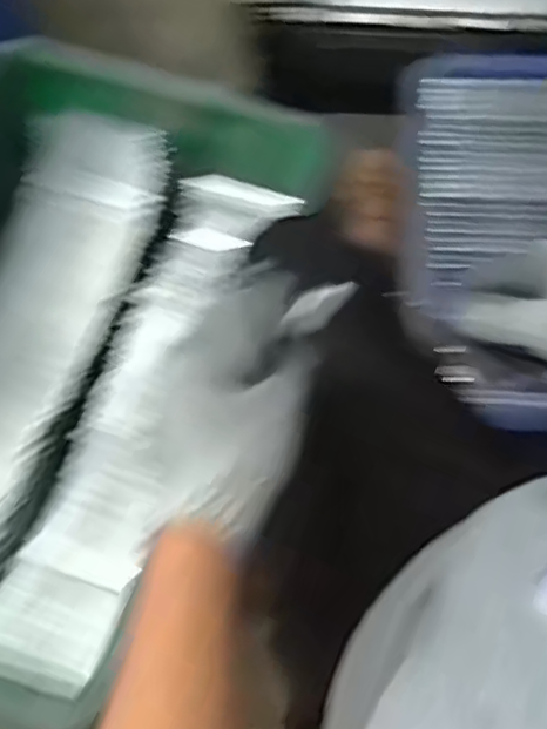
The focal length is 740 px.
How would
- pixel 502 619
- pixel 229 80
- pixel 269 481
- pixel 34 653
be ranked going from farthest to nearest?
pixel 229 80
pixel 34 653
pixel 269 481
pixel 502 619

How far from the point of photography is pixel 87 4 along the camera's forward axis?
129.4 centimetres

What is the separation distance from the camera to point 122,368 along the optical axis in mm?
908

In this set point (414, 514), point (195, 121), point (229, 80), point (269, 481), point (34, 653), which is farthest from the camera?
point (229, 80)

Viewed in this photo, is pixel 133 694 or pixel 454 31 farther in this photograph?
pixel 454 31

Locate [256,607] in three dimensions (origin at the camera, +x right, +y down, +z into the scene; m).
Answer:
(-0.008, 0.146, 0.498)

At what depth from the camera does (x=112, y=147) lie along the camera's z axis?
893 mm

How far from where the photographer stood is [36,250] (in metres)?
0.912

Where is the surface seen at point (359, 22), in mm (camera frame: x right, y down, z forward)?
(110, -441, 891)

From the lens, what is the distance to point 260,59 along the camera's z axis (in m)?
1.027

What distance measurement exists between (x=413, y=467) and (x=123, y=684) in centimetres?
24.6

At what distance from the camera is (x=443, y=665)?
11.33 inches

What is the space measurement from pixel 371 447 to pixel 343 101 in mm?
704

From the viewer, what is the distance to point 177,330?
0.916 metres

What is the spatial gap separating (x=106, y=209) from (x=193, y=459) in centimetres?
61.4

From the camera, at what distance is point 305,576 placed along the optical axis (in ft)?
1.660

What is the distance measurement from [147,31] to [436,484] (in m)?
1.160

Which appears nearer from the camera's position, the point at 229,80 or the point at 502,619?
the point at 502,619

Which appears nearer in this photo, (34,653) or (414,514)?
(414,514)

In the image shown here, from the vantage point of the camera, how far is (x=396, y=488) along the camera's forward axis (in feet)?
1.669

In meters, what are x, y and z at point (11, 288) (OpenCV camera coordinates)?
(-0.308, -0.097, 0.911)

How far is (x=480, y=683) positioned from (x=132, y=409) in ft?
2.268

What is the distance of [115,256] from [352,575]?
53.9 cm
